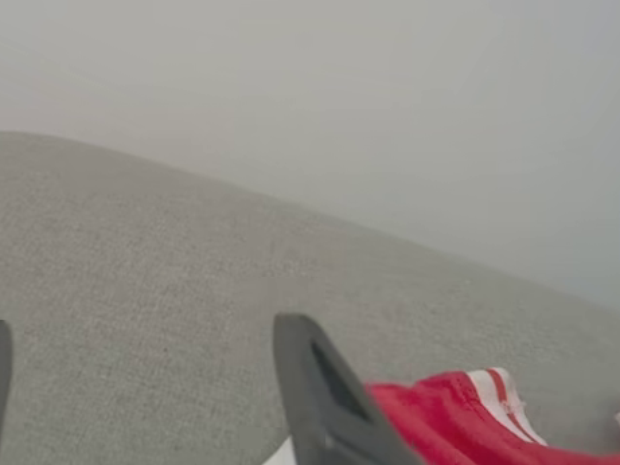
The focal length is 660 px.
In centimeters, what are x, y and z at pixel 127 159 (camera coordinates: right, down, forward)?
(-12.7, -5.2, 45.0)

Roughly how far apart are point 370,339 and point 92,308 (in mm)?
136

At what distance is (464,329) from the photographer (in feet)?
1.220

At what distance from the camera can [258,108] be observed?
62.3cm

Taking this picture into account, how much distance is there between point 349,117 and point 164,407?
417 millimetres

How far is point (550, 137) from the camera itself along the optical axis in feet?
2.087

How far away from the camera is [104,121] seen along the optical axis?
2.081 ft

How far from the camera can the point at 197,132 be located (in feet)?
2.094

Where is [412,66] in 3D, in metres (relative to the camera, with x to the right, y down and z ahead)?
(0.084, -0.143, 0.602)

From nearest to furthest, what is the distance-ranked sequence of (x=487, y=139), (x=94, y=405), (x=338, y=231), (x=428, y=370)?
(x=94, y=405), (x=428, y=370), (x=338, y=231), (x=487, y=139)

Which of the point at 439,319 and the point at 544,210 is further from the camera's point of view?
the point at 544,210

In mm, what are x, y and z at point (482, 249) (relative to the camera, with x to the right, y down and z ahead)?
(160, 16, 694)

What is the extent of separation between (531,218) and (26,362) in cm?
53.0

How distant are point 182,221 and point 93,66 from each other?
0.954 feet

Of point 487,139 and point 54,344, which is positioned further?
point 487,139

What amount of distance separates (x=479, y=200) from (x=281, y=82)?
21.7 centimetres

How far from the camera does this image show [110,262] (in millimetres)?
334

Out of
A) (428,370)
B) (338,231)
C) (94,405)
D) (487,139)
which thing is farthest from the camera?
(487,139)

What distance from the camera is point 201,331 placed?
0.307 metres

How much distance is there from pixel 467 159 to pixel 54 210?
0.404m

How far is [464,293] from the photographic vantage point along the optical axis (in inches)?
16.06

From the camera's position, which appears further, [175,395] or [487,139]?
[487,139]

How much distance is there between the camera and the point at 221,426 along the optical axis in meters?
0.261
